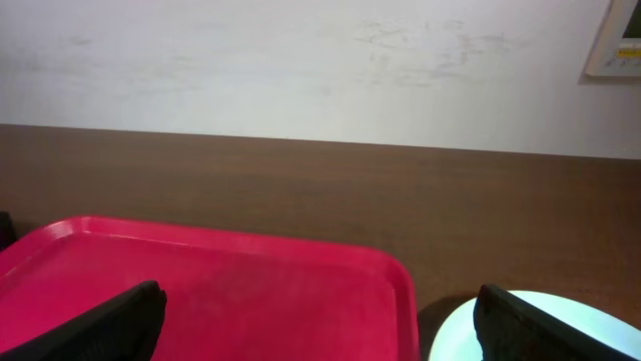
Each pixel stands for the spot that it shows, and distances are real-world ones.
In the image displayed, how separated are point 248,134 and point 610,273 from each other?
0.549 meters

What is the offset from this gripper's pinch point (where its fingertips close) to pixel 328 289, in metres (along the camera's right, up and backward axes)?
(0.010, -0.067, -0.207)

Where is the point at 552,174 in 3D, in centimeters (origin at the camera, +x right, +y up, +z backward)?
(36.3, 0.7, -49.8)

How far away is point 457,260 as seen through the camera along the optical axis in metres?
0.339

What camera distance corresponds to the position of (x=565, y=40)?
1.581ft

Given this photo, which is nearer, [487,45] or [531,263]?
[531,263]

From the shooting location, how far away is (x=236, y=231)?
37.8 cm

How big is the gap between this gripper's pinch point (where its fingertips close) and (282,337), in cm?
19.0

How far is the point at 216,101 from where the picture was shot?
598 mm

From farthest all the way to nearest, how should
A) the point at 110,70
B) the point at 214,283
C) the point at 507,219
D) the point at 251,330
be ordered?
the point at 110,70, the point at 507,219, the point at 214,283, the point at 251,330

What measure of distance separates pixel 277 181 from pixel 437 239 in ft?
0.761

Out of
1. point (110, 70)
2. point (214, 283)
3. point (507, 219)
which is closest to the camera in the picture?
point (214, 283)

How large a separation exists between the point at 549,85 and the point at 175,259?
59.4cm

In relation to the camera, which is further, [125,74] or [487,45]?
[125,74]

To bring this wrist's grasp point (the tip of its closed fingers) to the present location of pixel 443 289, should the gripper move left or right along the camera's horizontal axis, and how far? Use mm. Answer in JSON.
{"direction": "right", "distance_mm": 118}

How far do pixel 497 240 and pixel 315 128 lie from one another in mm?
350

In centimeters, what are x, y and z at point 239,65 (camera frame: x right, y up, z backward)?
(-13.4, 19.6, -56.1)

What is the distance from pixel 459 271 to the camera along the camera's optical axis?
0.325m

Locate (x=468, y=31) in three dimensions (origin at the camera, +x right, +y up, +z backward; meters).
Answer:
(0.230, 0.225, -0.492)

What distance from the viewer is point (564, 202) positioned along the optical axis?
0.435 m

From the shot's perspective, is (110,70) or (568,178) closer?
(568,178)

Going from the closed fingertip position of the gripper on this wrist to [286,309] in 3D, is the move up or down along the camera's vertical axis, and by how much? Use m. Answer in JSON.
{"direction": "down", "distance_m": 0.078}

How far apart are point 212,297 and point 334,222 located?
0.162m

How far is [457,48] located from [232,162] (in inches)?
15.66

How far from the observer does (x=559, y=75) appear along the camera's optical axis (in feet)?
1.660

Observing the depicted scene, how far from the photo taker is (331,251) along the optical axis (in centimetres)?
32.8

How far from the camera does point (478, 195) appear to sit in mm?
448
